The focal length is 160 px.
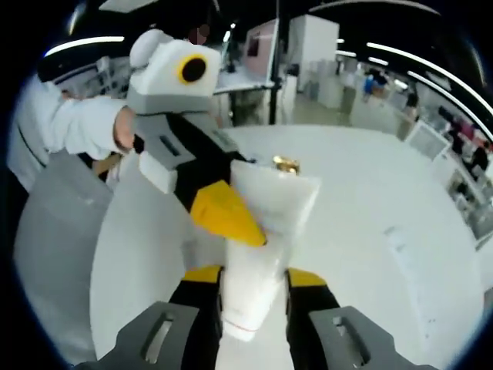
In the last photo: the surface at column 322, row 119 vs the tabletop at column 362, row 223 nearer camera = The tabletop at column 362, row 223
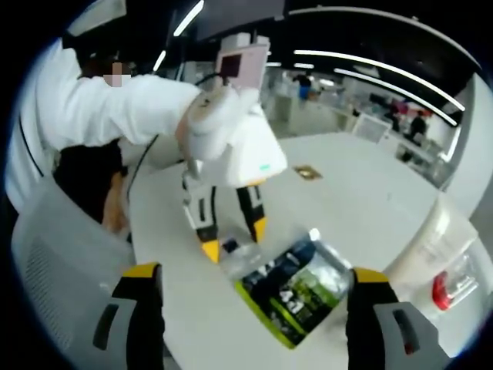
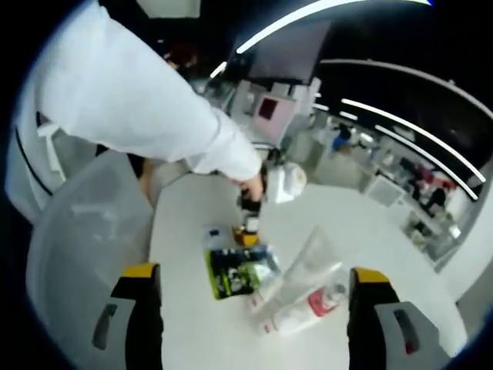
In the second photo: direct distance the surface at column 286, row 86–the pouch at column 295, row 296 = 343.5 centimetres
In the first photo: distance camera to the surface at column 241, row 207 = 9.4 centimetres
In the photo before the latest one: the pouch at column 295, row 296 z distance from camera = 17.6 centimetres
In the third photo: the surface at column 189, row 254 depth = 30.2 centimetres
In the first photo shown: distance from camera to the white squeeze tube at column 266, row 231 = 9.9 centimetres
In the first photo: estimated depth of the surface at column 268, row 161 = 37.6 centimetres
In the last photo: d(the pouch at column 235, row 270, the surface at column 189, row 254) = 10.0 centimetres
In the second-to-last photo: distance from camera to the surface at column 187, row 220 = 27.0 centimetres
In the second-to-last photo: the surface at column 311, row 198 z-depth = 34.8 centimetres
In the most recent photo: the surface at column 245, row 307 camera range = 23.6 centimetres
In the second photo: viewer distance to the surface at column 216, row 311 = 15.7 centimetres
